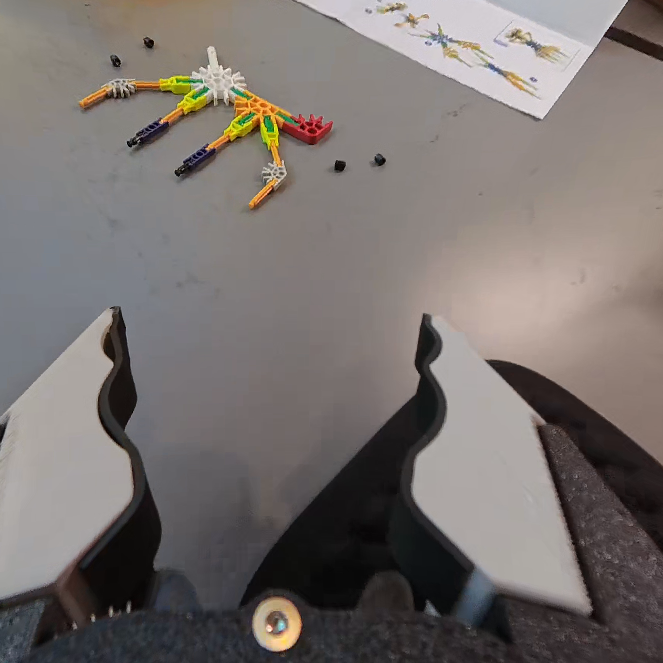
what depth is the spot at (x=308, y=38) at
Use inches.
13.8 inches
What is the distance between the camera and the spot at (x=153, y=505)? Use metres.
0.072 metres
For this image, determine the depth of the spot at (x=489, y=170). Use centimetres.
30.5 centimetres
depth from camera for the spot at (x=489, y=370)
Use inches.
4.3 inches
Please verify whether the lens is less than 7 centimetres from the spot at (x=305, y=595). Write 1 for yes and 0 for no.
0
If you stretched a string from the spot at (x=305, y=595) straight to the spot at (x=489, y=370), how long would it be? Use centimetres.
8.9 centimetres
